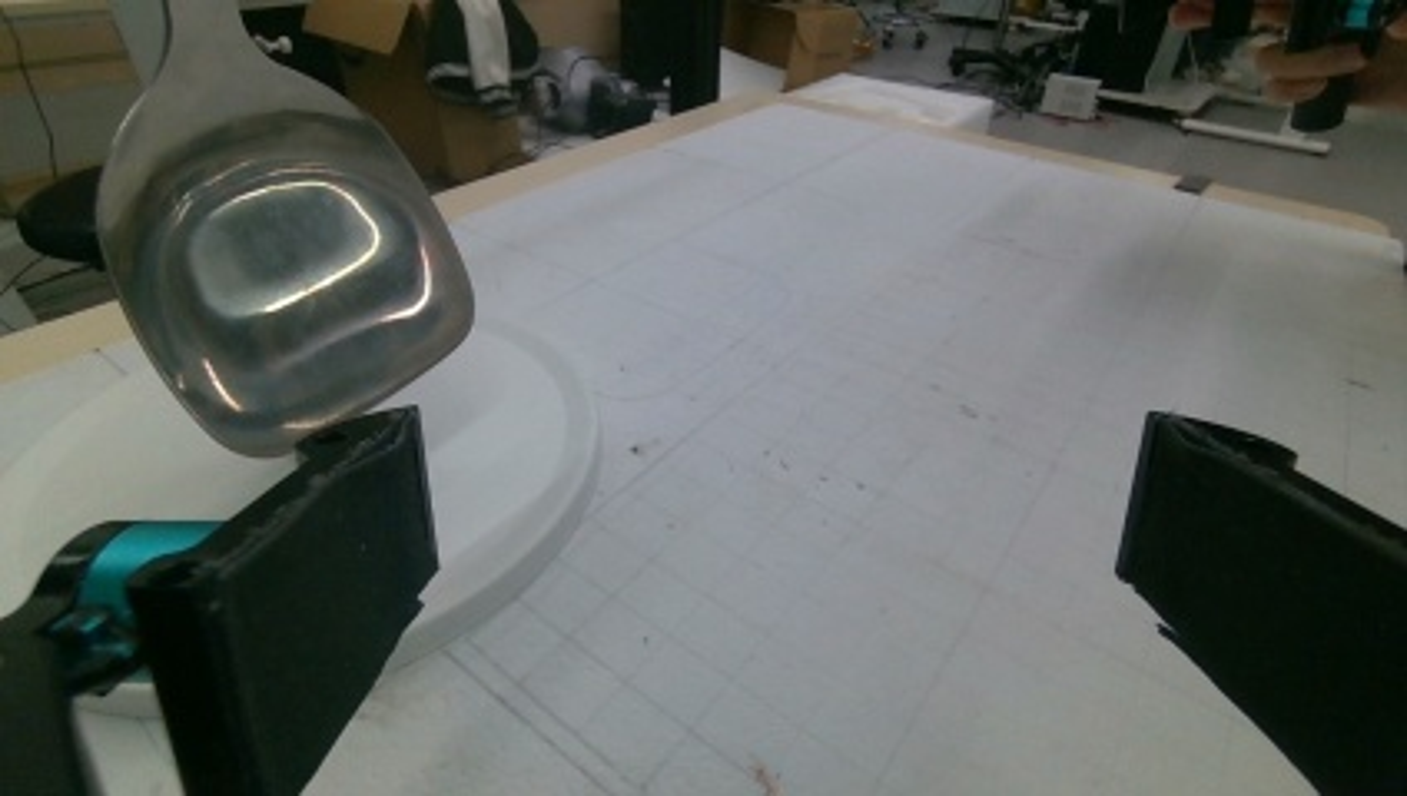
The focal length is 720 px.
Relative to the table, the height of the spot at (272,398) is 68 mm.
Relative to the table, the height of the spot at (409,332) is 73 mm.
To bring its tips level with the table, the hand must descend 116 mm.
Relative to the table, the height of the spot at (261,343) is 81 mm.
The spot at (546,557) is 0 mm above the table.
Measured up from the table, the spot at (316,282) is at 91 mm.
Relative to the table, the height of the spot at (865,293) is 0 mm.
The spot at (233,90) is 136 mm above the table.
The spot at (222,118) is 130 mm above the table.
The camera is 188 mm above the table.
